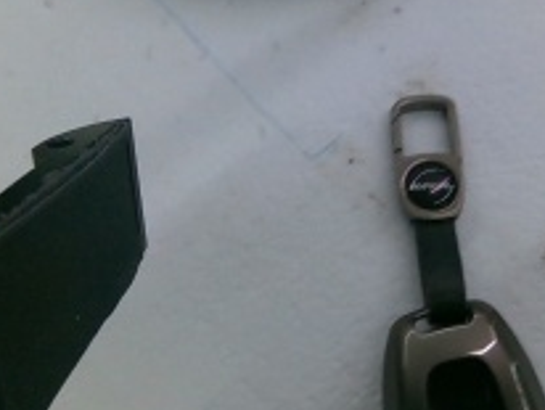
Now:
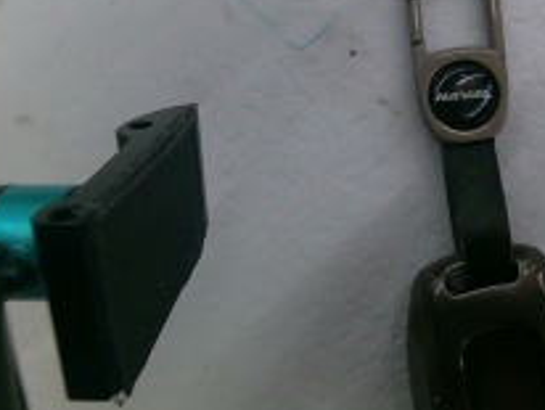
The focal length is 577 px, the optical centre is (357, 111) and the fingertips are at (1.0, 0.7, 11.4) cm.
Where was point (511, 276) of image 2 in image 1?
[467, 319]
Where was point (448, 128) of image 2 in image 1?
[419, 208]
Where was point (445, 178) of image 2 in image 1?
[417, 251]
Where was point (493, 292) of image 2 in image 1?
[453, 331]
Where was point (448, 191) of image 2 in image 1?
[419, 261]
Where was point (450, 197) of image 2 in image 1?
[421, 265]
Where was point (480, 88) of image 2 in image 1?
[442, 180]
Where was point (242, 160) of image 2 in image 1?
[259, 238]
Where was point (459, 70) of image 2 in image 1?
[428, 170]
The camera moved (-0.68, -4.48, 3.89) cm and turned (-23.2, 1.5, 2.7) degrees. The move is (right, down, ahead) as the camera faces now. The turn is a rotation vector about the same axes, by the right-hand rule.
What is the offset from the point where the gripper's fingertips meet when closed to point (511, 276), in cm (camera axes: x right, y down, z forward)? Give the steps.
In image 1: (467, 319)
Lens distortion: small
Corrected for the turn = (467, 319) rotated by (23.2, -1.5, -2.7) degrees = (449, 72)
Shift in y = 72 - 276 = -204 px
Pixels from centre = 72 - 111 = -39 px
Depth = (focal length · move down - pixels from centre · move ahead) / shift = (577 · (-4.48) - (-39) · 3.89) / (-204) = (-2584.96 - (-151.71)) / (-204) = -2433.25 / (-204) = 11.9 cm
Right of the camera = (x - centre x) · depth / focal length = (511 - 357) · 11.9 / 577 = 3.2 cm
Down from the camera = (y - centre y) · depth / focal length = (276 - 111) · 11.9 / 577 = 3.4 cm
From the fingertips = (right, down, depth) - fingertips = (3.2, 3.4, 11.9) - (1.0, 0.7, 11.4) = (2.2, 2.7, 0.5) cm
Between the fingers? no
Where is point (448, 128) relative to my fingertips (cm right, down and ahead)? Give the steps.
In image 1: (419, 208)
Lens distortion: small
Corrected for the turn = (419, 208) rotated by (23.2, -1.5, -2.7) degrees = (403, -32)
Shift in y = -32 - 128 = -160 px
Pixels from centre = -32 - 111 = -143 px
Depth = (focal length · move down - pixels from centre · move ahead) / shift = (577 · (-4.48) - (-143) · 3.89) / (-160) = (-2584.96 - (-556.27)) / (-160) = -2028.69 / (-160) = 12.7 cm
Right of the camera = (x - centre x) · depth / focal length = (448 - 357) · 12.7 / 577 = 2.0 cm
Down from the camera = (y - centre y) · depth / focal length = (128 - 111) · 12.7 / 577 = 0.4 cm
From the fingertips = (right, down, depth) - fingertips = (2.0, 0.4, 12.7) - (1.0, 0.7, 11.4) = (1.0, -0.3, 1.3) cm
Between the fingers? maybe
